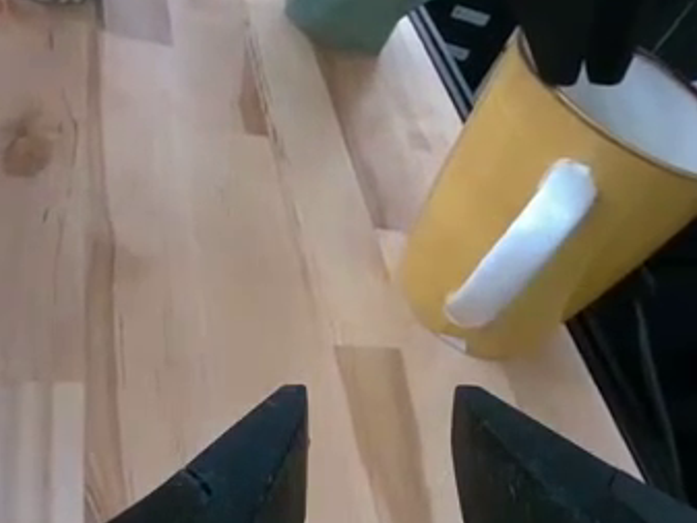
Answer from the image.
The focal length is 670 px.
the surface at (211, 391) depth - 23 cm.
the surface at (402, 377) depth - 27 cm.
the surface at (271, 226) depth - 30 cm.
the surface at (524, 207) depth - 23 cm.
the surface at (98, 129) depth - 29 cm.
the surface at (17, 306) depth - 22 cm.
